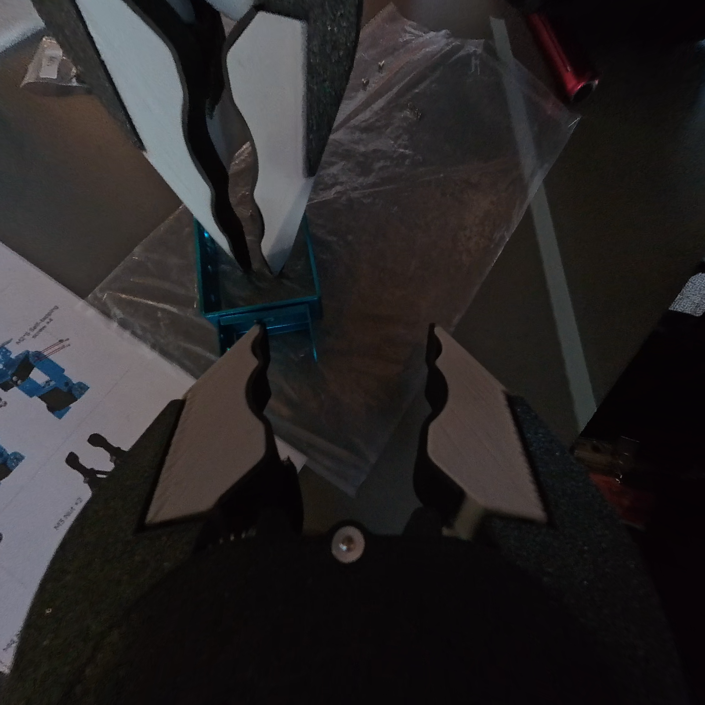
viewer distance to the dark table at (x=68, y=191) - 0.18 metres
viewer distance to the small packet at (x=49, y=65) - 0.20 metres
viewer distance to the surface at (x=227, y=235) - 0.14 metres
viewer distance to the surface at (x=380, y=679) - 0.04 metres
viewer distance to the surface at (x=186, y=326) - 0.16 metres
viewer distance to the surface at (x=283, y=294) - 0.17 metres
